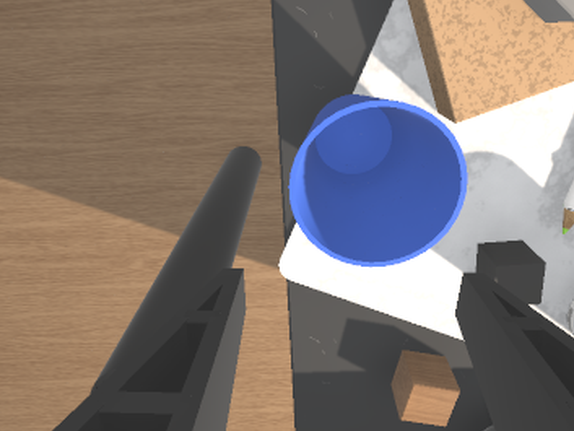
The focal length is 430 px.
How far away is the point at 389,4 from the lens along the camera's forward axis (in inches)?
10.99

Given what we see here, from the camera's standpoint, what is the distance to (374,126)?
1.009 feet

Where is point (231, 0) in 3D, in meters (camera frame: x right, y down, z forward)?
(-0.123, -0.481, 0.926)

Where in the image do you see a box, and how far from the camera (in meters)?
(504, 34), 0.246 meters

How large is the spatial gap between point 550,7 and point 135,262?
3.819 ft

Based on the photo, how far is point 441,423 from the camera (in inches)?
14.89

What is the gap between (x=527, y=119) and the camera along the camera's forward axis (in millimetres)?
306

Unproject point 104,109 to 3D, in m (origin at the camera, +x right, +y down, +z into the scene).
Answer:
(-0.441, -0.259, 1.038)

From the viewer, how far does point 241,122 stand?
1.04 m

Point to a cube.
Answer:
[513, 269]

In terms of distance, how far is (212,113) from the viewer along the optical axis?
1032 mm

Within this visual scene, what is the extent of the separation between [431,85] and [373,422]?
12.90 inches

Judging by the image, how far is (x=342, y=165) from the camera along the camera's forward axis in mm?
321

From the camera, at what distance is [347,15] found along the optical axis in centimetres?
28.3

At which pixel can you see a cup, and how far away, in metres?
[376, 181], 0.304 metres
